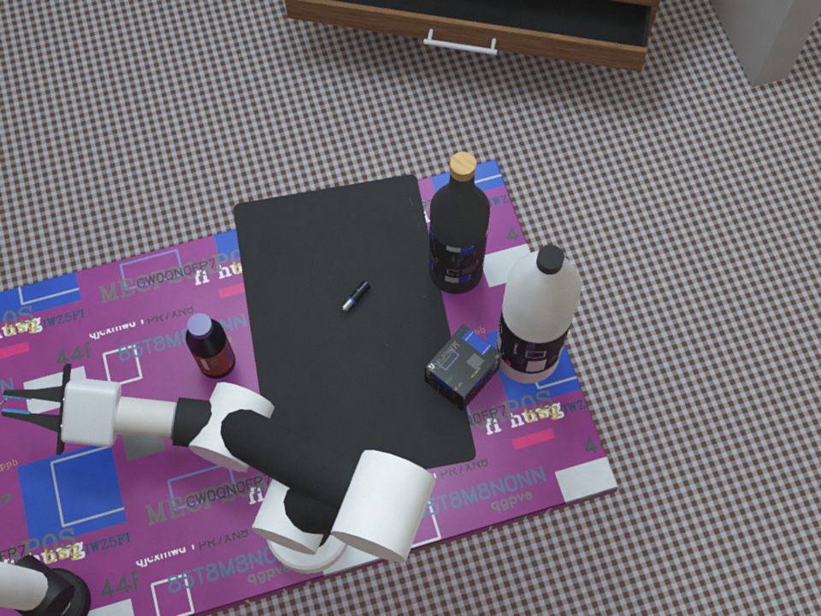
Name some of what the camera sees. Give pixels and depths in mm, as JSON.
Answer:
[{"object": "bottle", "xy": [209, 346], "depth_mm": 1471}]

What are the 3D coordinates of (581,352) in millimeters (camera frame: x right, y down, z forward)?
(348, 92, 2361)

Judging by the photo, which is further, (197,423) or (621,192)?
(621,192)

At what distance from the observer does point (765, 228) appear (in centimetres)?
246.4

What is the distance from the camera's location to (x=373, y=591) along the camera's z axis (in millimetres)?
2182

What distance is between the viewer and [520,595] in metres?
2.178

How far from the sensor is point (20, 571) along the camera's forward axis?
4.177 feet

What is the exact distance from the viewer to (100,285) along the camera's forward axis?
162.1cm

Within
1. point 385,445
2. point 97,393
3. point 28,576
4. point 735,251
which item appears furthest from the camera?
point 735,251

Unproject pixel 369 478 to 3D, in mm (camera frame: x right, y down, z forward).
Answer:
(-40, 169, 1147)

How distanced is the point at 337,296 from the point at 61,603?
53.9cm

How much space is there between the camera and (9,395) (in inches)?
56.40

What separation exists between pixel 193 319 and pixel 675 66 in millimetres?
1564

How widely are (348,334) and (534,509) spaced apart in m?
0.345

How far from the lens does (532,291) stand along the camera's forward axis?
132.6 centimetres

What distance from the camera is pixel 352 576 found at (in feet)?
7.197

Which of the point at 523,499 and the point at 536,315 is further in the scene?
the point at 523,499

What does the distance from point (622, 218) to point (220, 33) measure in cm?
101.3
